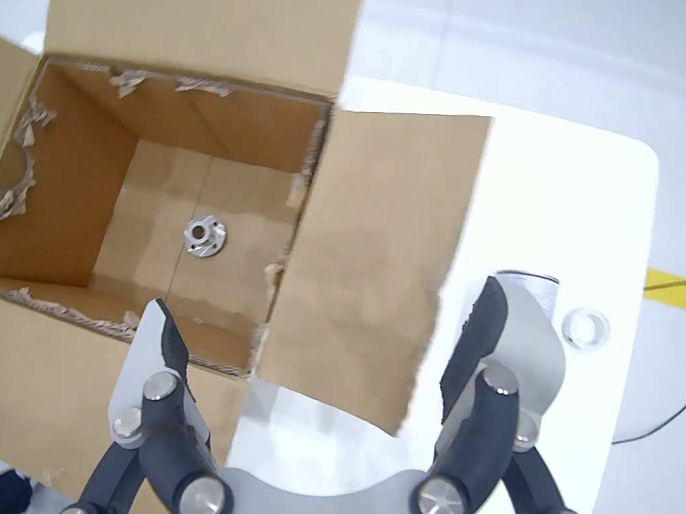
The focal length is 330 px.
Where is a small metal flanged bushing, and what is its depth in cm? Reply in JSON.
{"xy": [206, 233], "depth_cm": 41.6}
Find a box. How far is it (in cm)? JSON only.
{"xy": [182, 89], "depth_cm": 28.9}
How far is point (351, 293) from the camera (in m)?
0.239
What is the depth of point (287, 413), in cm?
40.8
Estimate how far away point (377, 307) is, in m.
0.233
